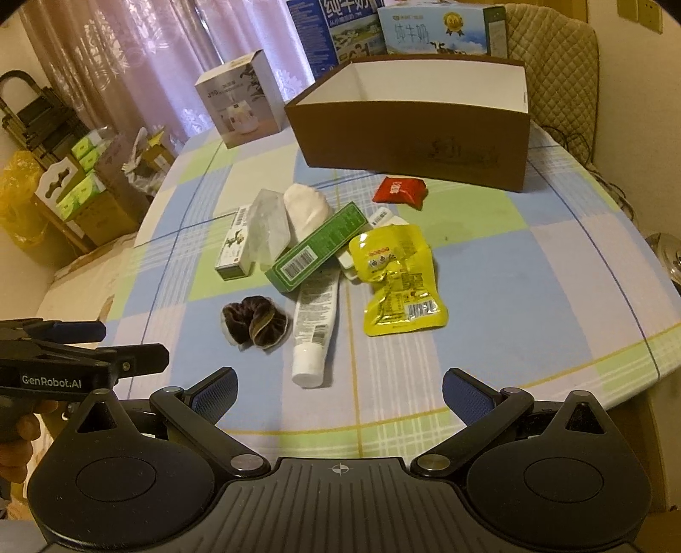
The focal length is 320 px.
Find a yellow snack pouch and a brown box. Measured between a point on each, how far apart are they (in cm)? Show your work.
Yellow snack pouch: at (393, 258), depth ≈ 30.1 cm
Brown box: at (431, 116), depth ≈ 32.4 cm
Difference across the image ≈ 18.6 cm
Depth difference = 32.4 - 30.1 = 2.3 cm
Total distance = √(difference across the image² + depth difference²) = √(18.6² + 2.3²) = 18.7 cm
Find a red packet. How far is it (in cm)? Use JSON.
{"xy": [407, 191], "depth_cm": 37.7}
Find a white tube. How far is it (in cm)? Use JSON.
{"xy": [318, 296], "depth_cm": 33.0}
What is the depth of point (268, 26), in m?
1.100
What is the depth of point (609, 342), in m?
0.218
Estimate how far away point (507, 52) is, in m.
0.489
